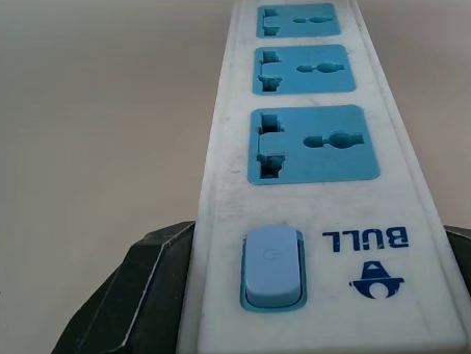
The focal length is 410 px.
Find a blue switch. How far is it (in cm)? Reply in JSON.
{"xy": [273, 274], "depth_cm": 7.6}
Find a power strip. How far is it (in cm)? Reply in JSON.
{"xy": [329, 303], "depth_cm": 7.4}
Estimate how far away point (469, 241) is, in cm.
7.9
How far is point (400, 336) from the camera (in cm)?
6.9
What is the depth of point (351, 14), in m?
0.169
